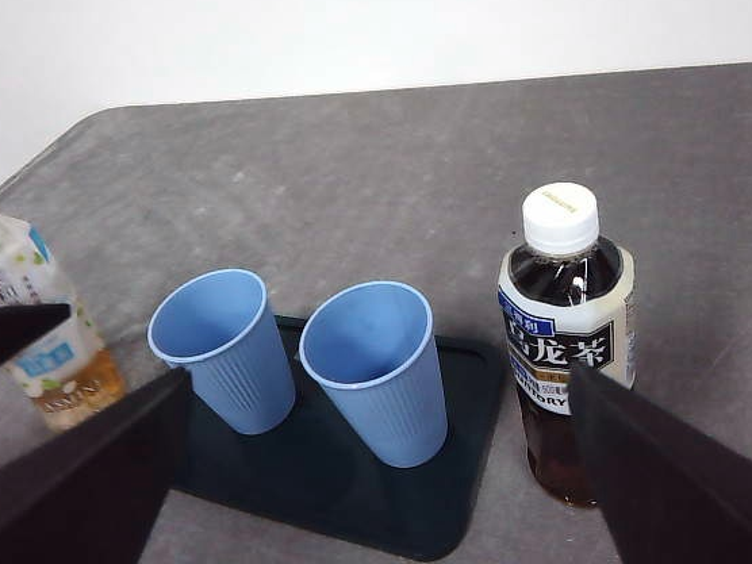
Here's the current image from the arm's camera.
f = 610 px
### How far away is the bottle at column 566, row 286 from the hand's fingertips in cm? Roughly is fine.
That's about 16 centimetres.

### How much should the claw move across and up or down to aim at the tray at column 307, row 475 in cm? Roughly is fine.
The move is 5 centimetres left and 23 centimetres down.

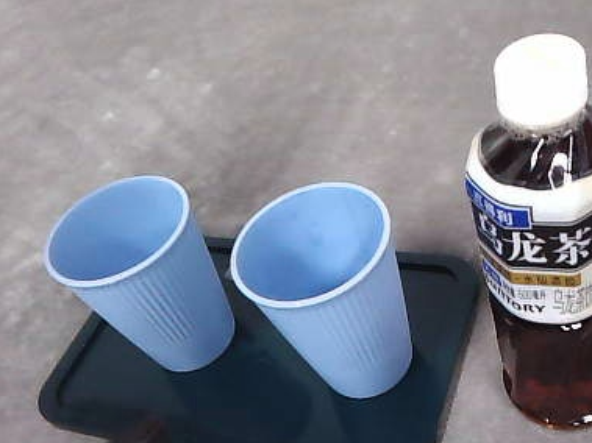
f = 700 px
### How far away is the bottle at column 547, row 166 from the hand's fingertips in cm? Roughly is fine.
That's about 15 centimetres.

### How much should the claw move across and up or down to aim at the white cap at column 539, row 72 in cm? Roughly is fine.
The move is 5 centimetres right and 5 centimetres up.

